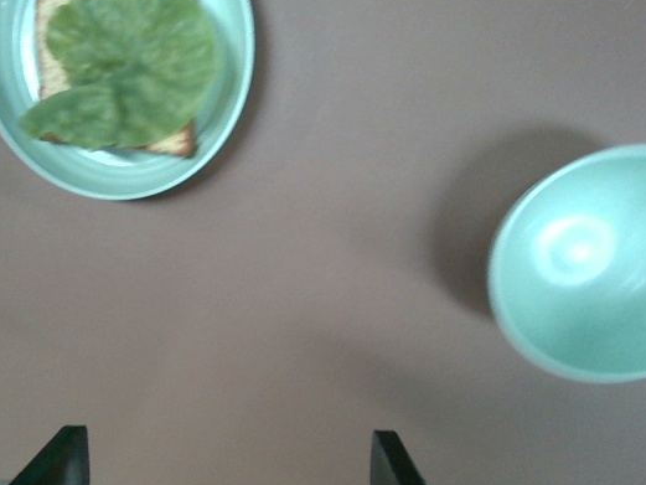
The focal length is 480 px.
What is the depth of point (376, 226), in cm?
33.8
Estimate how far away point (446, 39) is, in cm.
30.1
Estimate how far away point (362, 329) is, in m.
0.358
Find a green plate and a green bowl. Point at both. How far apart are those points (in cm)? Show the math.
Green plate: pixel (233, 96), depth ≈ 31.3 cm
Green bowl: pixel (585, 263), depth ≈ 31.0 cm
Offset across the image ≈ 25.4 cm
Depth offset = 31.3 - 31.0 = 0.3 cm
Total distance = √(offset across the image² + depth offset²) = √(25.4² + 0.3²) = 25.4 cm
